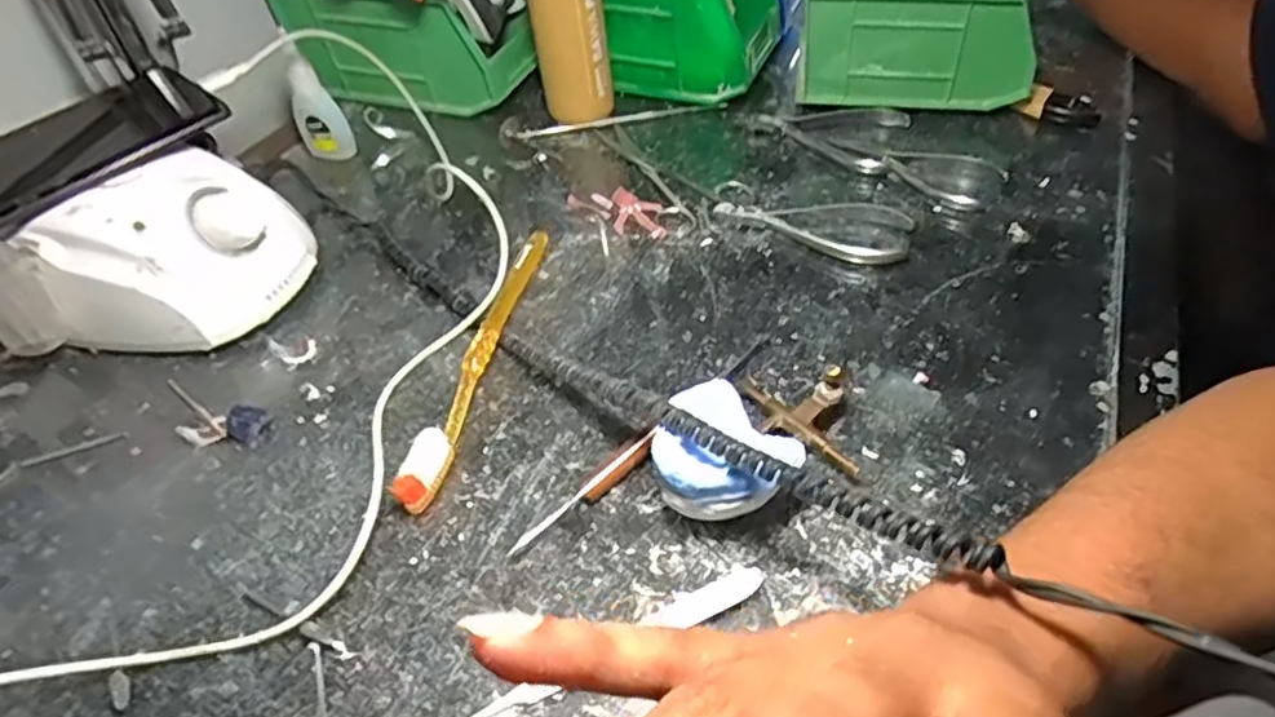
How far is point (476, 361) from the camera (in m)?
0.39
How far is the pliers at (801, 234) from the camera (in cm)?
48.7
